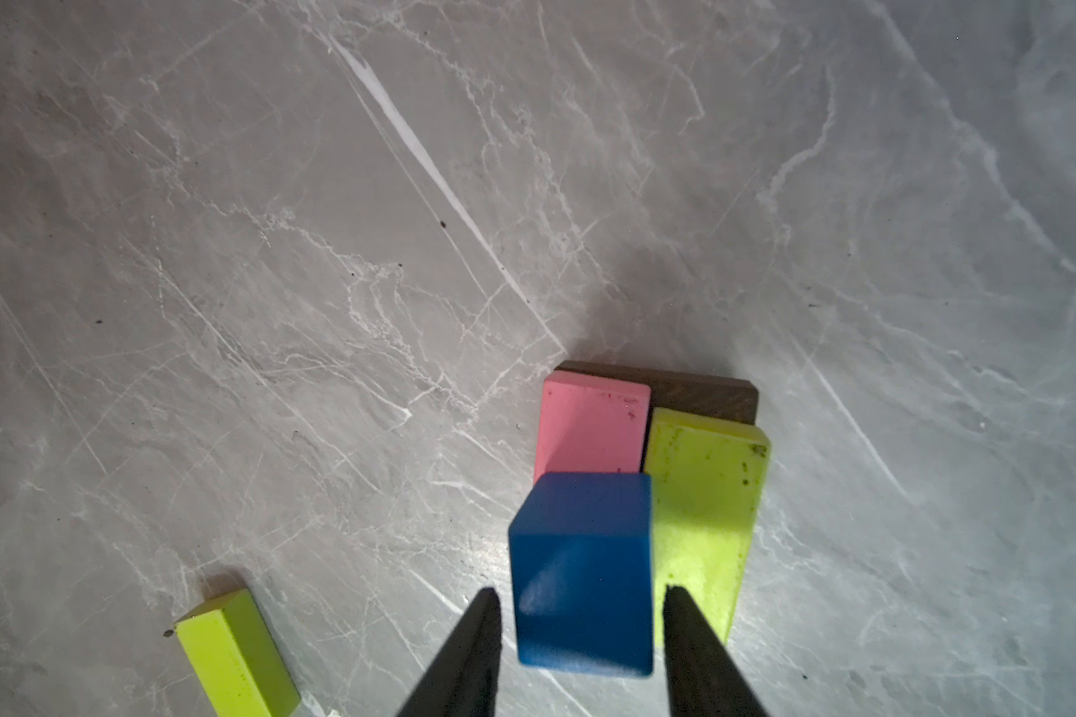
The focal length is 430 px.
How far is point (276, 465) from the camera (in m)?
0.189
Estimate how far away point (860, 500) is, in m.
0.147
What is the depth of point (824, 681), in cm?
15.9
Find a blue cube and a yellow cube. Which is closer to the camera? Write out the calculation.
Blue cube: at (580, 524), depth ≈ 9.0 cm
Yellow cube: at (227, 642), depth ≈ 19.1 cm
Comparison: 9.0 < 19.1
Closer to the camera: blue cube
